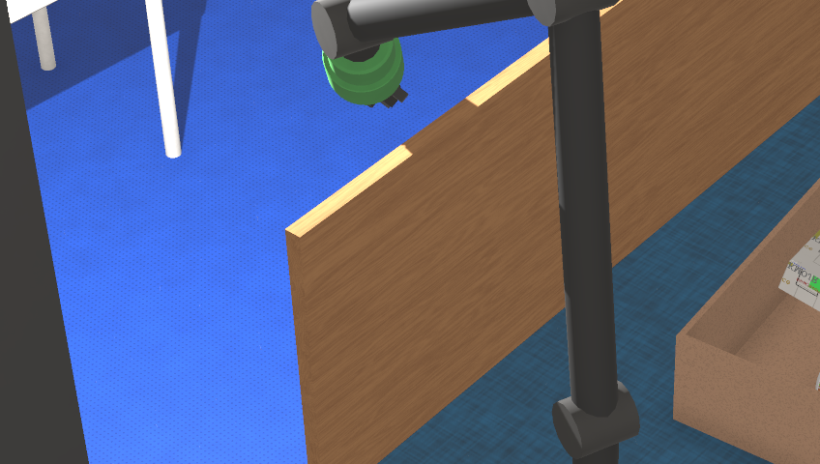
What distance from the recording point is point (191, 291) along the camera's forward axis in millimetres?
4010

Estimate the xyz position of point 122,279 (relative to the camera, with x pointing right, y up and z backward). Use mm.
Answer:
(-482, -80, -4040)

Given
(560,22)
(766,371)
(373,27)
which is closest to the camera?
(560,22)

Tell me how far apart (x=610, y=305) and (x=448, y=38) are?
7.666 feet

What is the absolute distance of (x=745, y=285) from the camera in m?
2.598

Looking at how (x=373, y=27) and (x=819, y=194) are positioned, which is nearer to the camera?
(x=373, y=27)

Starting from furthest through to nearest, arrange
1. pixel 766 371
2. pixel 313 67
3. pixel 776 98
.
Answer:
pixel 313 67
pixel 776 98
pixel 766 371

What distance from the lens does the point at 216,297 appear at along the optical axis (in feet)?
13.110

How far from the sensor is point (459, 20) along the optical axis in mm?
2188

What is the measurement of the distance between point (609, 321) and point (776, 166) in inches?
28.23

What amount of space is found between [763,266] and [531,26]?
1.987 meters

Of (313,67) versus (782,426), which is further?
(313,67)

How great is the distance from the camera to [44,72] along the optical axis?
450.8 centimetres

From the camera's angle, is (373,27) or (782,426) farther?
(782,426)

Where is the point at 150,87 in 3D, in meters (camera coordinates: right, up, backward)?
(-0.480, 0.267, -4.459)

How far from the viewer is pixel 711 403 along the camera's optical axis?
252.9 cm

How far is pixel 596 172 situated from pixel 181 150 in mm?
2231

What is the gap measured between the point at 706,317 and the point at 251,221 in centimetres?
171.3

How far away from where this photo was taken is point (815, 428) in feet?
8.053

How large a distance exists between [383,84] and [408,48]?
2.056 metres

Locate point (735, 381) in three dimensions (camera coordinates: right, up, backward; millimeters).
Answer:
(336, -154, -2487)

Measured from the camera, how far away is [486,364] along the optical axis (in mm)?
2733

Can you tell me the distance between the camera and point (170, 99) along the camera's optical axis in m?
4.212
